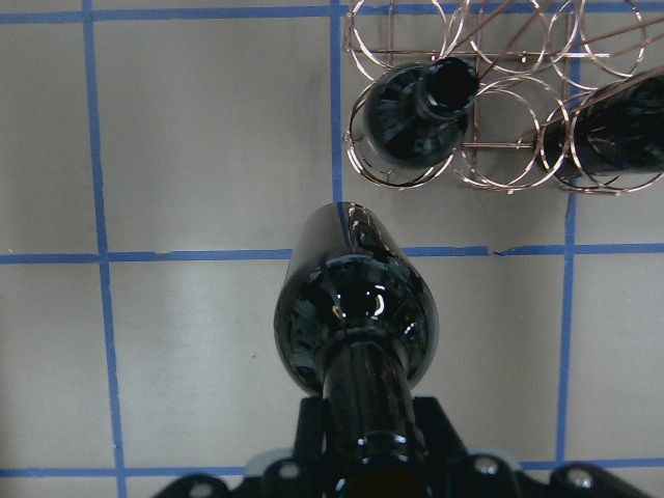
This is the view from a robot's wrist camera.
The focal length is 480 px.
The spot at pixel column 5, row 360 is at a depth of 51.1 centimetres.
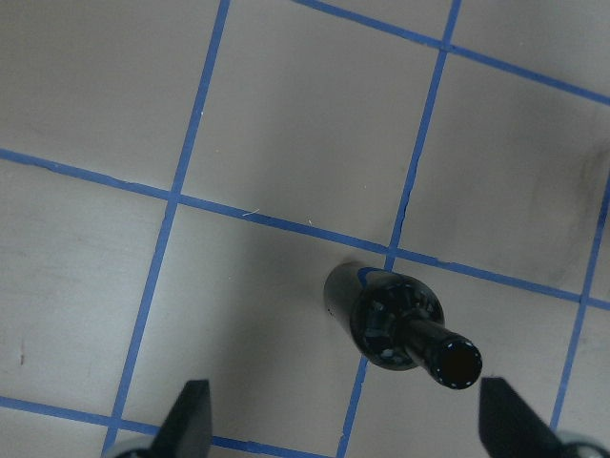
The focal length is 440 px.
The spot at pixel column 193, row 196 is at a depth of 46.1 centimetres.
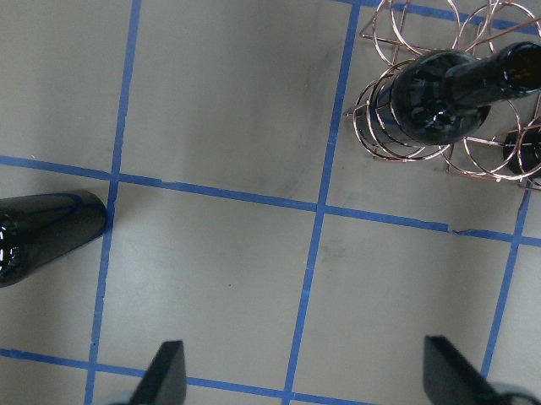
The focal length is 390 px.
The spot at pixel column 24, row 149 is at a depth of 45.4 centimetres.
